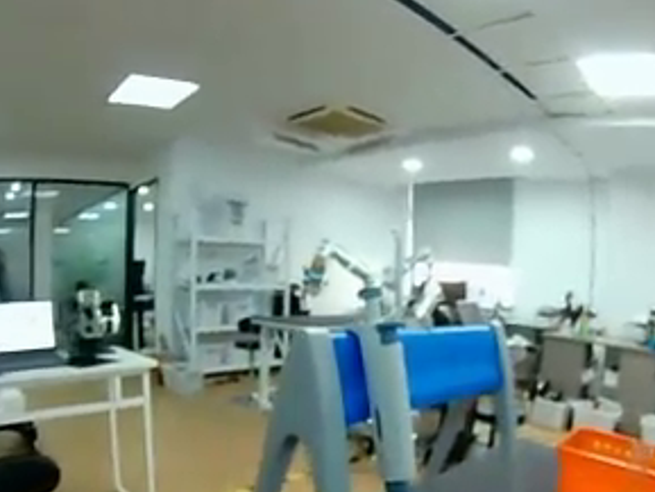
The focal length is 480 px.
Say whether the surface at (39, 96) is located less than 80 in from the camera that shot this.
Nope
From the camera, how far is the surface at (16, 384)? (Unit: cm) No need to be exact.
131 cm, roughly.
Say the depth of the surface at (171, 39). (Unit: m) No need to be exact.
It's 2.84 m away.
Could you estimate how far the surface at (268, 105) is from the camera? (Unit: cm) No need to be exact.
415 cm from the camera.
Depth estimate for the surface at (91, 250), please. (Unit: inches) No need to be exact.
The depth is 216 in.
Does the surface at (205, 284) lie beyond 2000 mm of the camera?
Yep
